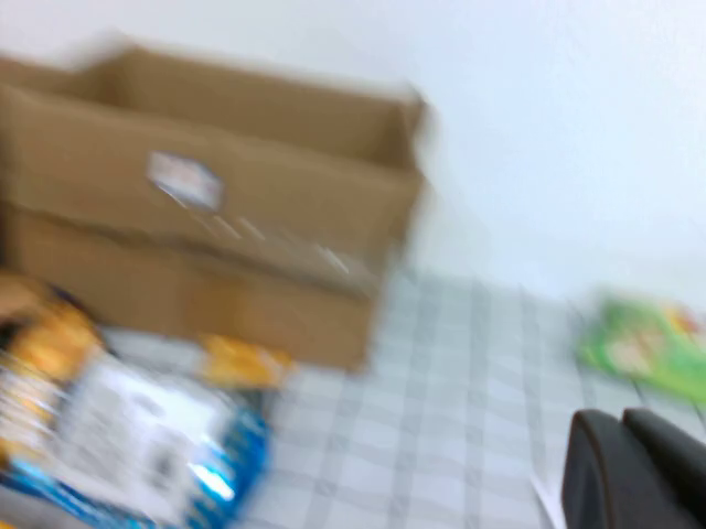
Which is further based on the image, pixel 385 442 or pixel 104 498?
pixel 385 442

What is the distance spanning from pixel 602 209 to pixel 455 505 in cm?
32.0

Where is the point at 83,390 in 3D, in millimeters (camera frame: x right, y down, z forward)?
(-153, 64, 387)

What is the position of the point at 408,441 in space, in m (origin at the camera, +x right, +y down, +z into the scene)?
(0.042, 0.116, 0.479)

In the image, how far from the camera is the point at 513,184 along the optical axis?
0.615 m

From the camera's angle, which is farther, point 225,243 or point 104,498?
point 225,243

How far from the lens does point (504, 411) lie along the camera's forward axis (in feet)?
1.728

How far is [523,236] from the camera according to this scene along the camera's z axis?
644 millimetres

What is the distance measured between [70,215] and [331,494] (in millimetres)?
254

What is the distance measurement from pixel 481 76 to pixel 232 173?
0.847 feet

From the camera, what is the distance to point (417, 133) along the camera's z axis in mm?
498

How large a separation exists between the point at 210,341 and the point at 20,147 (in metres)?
0.185

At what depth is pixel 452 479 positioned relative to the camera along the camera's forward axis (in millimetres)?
457

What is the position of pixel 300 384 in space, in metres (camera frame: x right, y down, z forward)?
(-0.038, 0.080, 0.506)

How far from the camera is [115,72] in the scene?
0.571m

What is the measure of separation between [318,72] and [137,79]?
156mm

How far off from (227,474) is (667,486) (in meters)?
0.312

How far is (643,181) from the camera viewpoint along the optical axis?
1.953 feet

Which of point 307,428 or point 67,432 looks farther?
point 307,428

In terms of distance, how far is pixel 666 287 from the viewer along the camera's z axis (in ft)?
2.138

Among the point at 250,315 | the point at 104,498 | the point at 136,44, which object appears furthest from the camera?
the point at 136,44

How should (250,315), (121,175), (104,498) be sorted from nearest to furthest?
(104,498) < (121,175) < (250,315)

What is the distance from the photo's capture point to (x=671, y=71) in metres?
0.542
